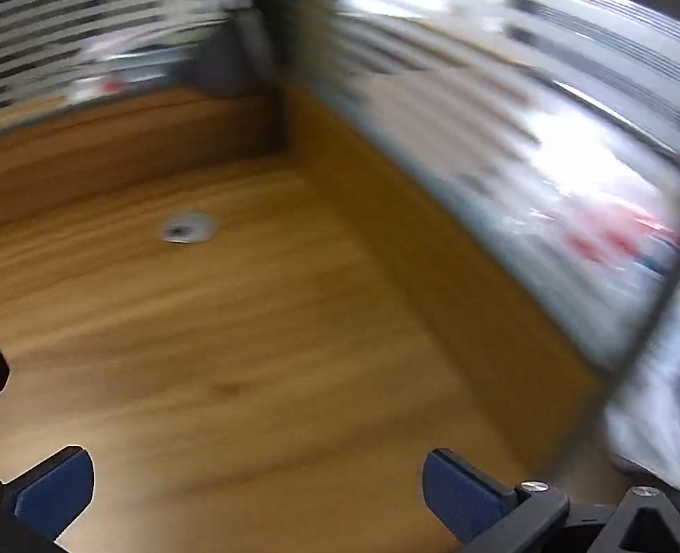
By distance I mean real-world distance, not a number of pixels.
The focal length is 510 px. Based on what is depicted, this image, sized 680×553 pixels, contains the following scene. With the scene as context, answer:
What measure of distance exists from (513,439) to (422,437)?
7.4 centimetres

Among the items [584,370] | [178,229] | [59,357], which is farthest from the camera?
[178,229]

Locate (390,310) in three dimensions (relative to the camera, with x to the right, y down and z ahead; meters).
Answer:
(0.047, 0.031, 0.476)

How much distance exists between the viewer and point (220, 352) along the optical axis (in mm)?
434

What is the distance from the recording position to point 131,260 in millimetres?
536

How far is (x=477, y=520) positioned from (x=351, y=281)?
0.41m

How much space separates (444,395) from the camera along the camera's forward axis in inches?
15.90

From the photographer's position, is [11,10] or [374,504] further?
[11,10]

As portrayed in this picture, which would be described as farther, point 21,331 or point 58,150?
point 58,150

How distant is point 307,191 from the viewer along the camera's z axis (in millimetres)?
650

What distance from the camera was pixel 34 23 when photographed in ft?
1.74

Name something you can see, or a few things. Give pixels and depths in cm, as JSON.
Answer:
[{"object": "small round metal grommet", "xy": [186, 228], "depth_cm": 58.3}]

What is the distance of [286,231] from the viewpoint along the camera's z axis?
57.6 centimetres

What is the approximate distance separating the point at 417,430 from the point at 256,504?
13.4cm

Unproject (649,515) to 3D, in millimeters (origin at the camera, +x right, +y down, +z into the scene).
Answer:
(58, 41, 74)

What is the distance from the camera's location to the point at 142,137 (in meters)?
0.66

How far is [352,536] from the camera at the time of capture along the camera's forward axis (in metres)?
0.31

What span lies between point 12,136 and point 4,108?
0.04 metres
